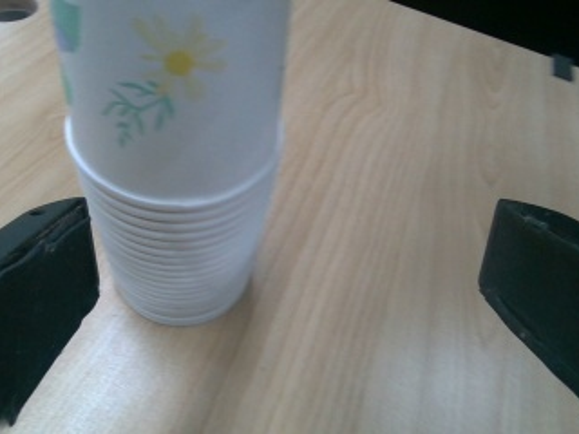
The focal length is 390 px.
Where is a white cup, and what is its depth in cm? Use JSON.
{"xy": [176, 89], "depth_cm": 8.9}
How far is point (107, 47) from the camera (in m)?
0.084
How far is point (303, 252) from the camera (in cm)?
22.8
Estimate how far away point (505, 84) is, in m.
0.374
